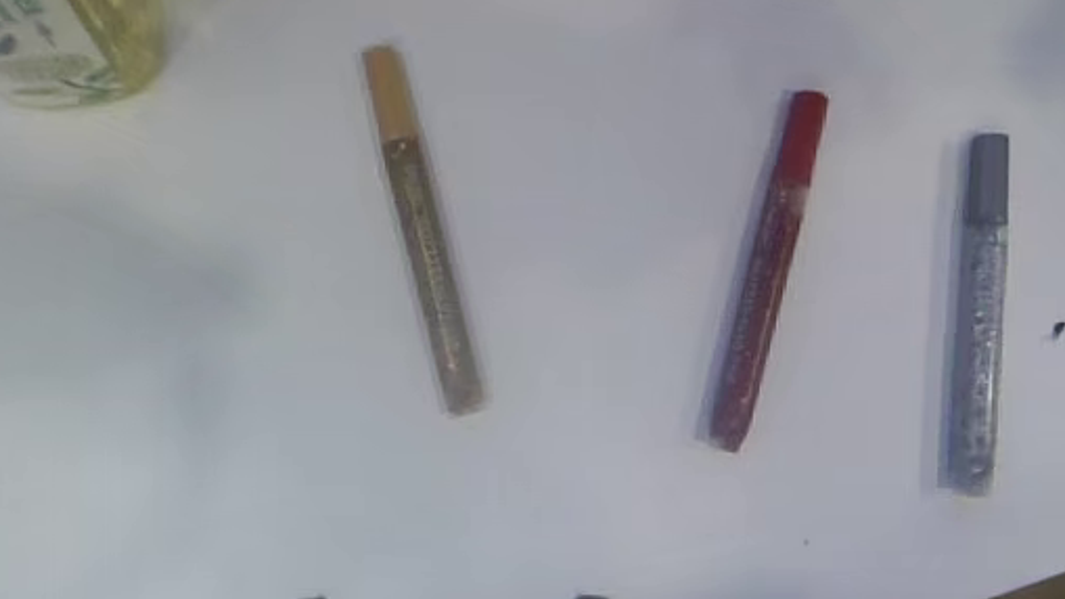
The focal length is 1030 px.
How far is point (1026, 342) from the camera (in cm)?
37.9
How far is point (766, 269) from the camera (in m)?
0.362
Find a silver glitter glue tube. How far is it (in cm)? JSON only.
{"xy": [978, 359], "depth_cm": 36.9}
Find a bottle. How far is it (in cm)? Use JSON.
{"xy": [51, 13], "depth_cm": 27.0}
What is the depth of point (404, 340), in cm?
36.4
